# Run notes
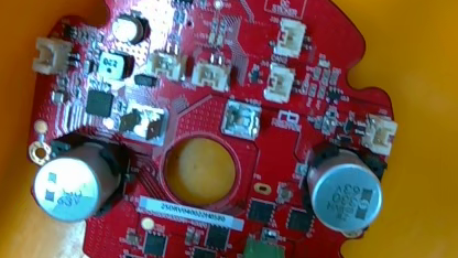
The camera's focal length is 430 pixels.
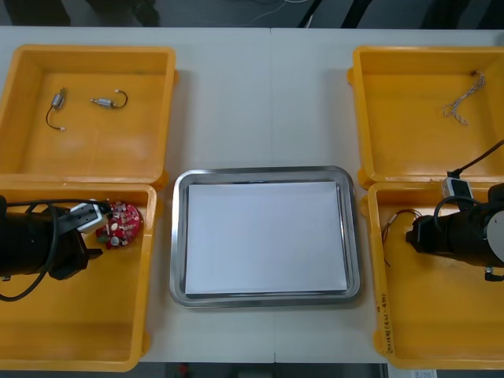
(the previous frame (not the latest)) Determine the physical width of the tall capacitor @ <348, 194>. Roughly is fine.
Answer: ~2 cm
